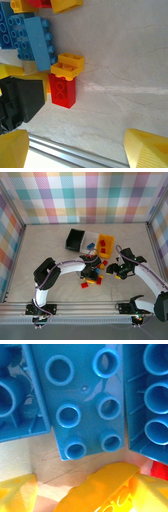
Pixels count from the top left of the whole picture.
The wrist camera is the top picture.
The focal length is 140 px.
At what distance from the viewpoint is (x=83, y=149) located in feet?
0.85

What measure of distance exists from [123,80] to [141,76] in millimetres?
21

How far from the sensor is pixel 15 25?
0.607 ft

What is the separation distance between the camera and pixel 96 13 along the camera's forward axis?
5.94 inches

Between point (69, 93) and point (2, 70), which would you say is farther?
point (2, 70)

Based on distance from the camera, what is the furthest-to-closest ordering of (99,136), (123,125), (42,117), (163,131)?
(42,117)
(99,136)
(123,125)
(163,131)

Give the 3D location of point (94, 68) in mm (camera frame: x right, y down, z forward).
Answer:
(13, -20, 180)

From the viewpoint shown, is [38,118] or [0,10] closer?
[0,10]

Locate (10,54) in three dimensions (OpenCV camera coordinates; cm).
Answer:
(-13.8, -5.5, 24.5)

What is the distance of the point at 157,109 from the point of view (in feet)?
0.54

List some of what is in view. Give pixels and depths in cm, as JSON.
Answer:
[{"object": "loose red brick", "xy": [63, 91], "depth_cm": 19.1}, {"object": "yellow brick", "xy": [68, 64], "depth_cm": 17.5}]

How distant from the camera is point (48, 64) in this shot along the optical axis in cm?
17.4

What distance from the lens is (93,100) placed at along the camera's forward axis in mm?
201

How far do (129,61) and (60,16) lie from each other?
0.10 meters

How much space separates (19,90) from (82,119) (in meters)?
0.12

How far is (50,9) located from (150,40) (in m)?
0.12

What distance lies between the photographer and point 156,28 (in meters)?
0.13

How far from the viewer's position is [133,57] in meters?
0.15
